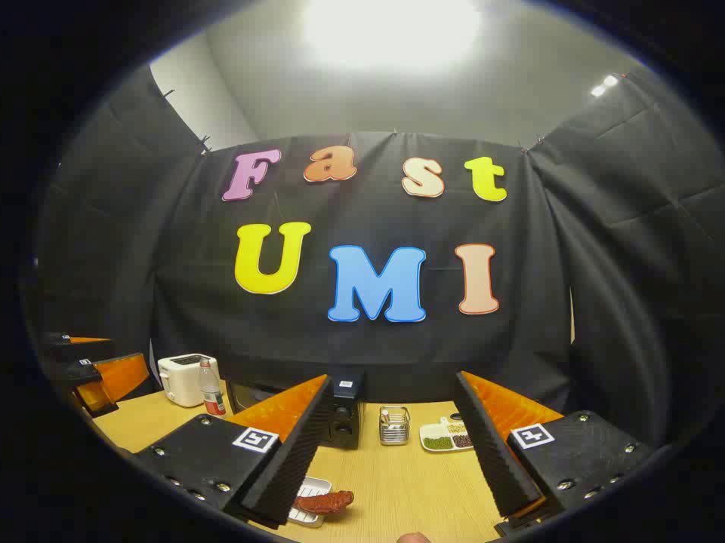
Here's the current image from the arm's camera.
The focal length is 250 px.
Which is the far one, pixel 323,269 or pixel 245,413? Reply in plain English. -> Comparing how far pixel 323,269 and pixel 245,413 are from the camera, the farther is pixel 323,269.
Which one is closer up, pixel 243,300 or pixel 497,372? Reply in plain English. -> Of pixel 243,300 and pixel 497,372, the one in front from the camera's view is pixel 497,372.
Looking at this photo, what's the depth of pixel 382,335 in mm? Reply in plain English. -> The camera is separated from pixel 382,335 by 790 millimetres.
Please tell me the depth of pixel 564,250 as seen from the camera. [mm] Reply in plain English. -> The estimated depth of pixel 564,250 from the camera is 708 millimetres.
Work out how far pixel 591,346 is from the camera's viewpoint. [mm] Reply in plain English. -> The depth at pixel 591,346 is 509 millimetres.
Work out how far pixel 243,300 is from pixel 245,413. [mm] Reply in plain English. -> As the crow flies, pixel 243,300 to pixel 245,413 is 878 millimetres.
